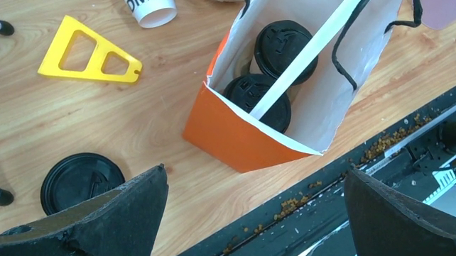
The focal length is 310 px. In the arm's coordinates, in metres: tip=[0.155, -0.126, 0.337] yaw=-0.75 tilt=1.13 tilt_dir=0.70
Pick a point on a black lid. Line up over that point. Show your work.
Black lid: pixel (84, 175)
Going straight down, the gripper lands at: (197, 193)
Error right in the image: about -0.146 m
Error up in the image: about 0.017 m
Image right, in the arm's axes = (cos(yaw), sin(yaw)) = (cos(-0.75), sin(-0.75)) = (0.732, -0.682)
Image up, in the arm's axes = (-sin(yaw), cos(yaw)) = (0.682, 0.732)
Move = error right * image right + error up * image up = -0.146 * (0.732, -0.682) + 0.017 * (0.682, 0.732) = (-0.095, 0.112) m
New position = tip + move = (0.155, -0.126) + (-0.095, 0.112) = (0.060, -0.014) m
Length of the move = sqrt((-0.095)^2 + 0.112^2) = 0.147 m
Lined up before the move (within 0.02 m)? 0.147 >= 0.02, so no
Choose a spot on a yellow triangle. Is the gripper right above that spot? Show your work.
Yellow triangle: pixel (72, 28)
Going straight down, the gripper lands at: (197, 193)
Error right in the image: about -0.194 m
Error up in the image: about 0.228 m
Image right, in the arm's axes = (cos(yaw), sin(yaw)) = (cos(-0.75), sin(-0.75)) = (0.732, -0.682)
Image up, in the arm's axes = (-sin(yaw), cos(yaw)) = (0.682, 0.732)
Move = error right * image right + error up * image up = -0.194 * (0.732, -0.682) + 0.228 * (0.682, 0.732) = (0.013, 0.299) m
New position = tip + move = (0.155, -0.126) + (0.013, 0.299) = (0.168, 0.173) m
Length of the move = sqrt(0.013^2 + 0.299^2) = 0.299 m
Lined up (within 0.02 m)? 0.299 >= 0.02, so no
